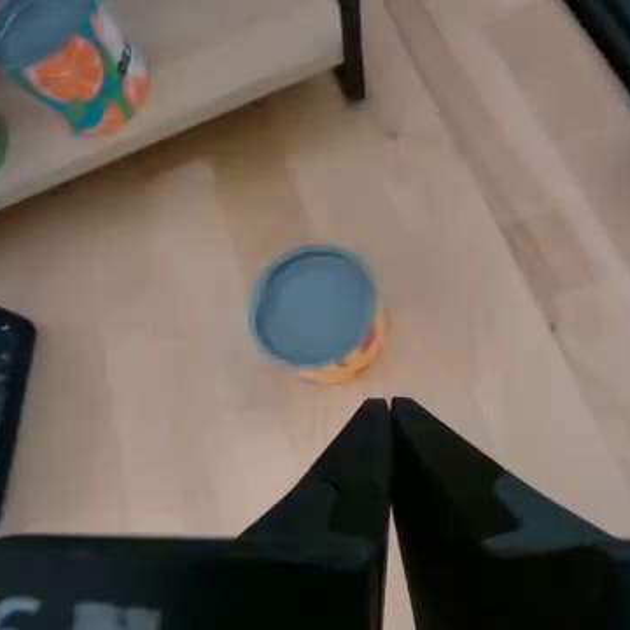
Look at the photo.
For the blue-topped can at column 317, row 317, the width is 6 centimetres.
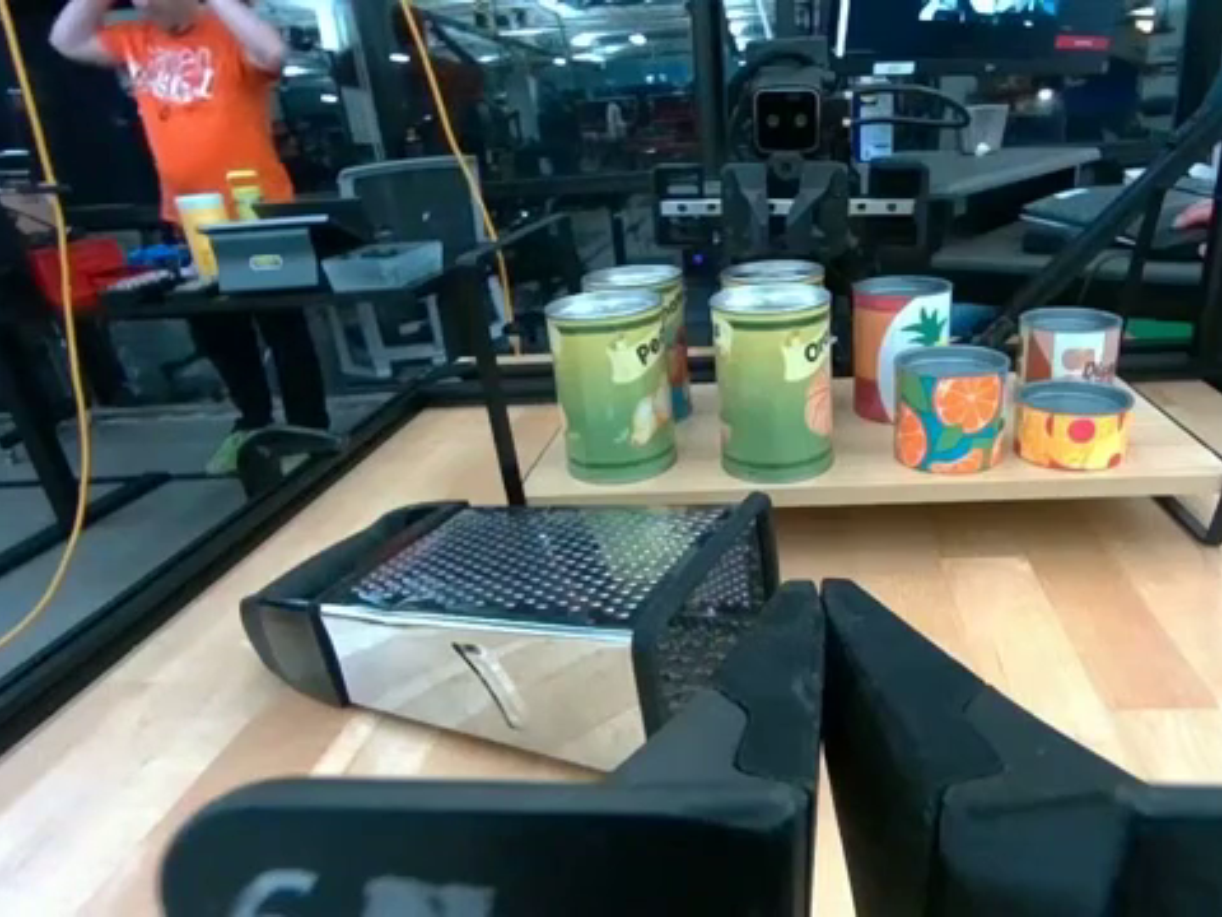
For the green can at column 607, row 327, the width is 6 centimetres.
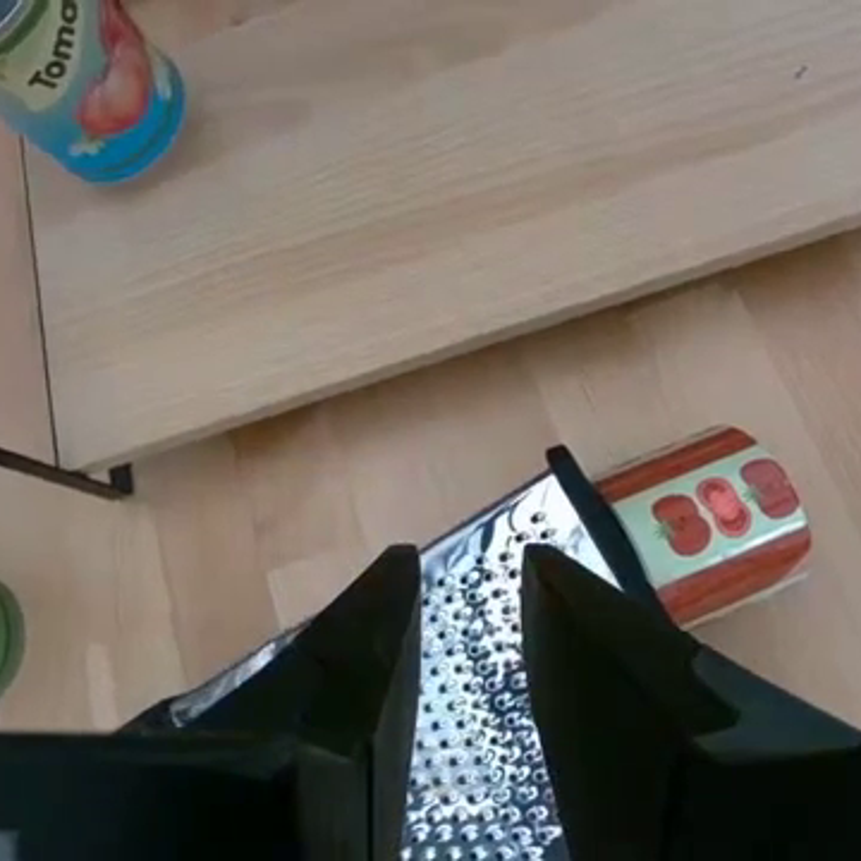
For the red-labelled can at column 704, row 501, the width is 6 centimetres.
